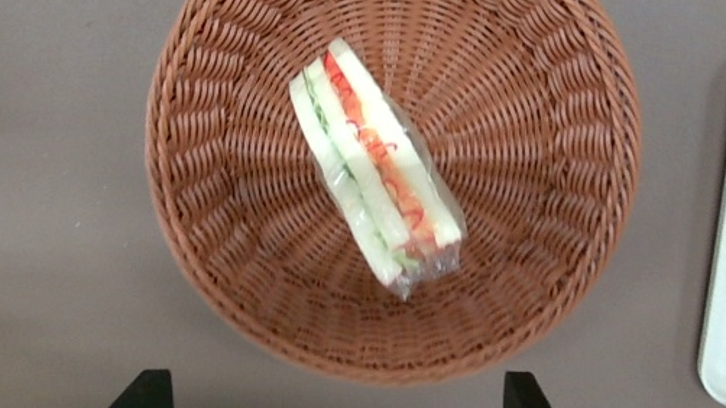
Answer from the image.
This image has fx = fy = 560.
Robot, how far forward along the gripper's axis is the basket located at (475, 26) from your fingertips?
8.3 in ahead.
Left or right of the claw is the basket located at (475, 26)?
I'm going with right.
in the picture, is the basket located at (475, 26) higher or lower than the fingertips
The basket located at (475, 26) is higher in the picture.
